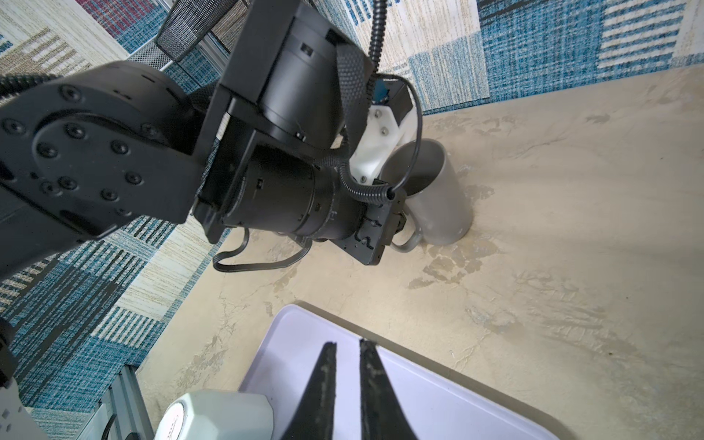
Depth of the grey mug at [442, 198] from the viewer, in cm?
around 26.6 cm

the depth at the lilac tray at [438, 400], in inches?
around 9.7 in

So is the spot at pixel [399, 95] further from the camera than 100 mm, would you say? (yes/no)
yes

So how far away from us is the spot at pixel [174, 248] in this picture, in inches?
around 26.3 in

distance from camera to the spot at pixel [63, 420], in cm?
around 54.3 cm

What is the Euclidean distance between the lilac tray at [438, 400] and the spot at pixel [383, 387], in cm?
around 23.0 cm

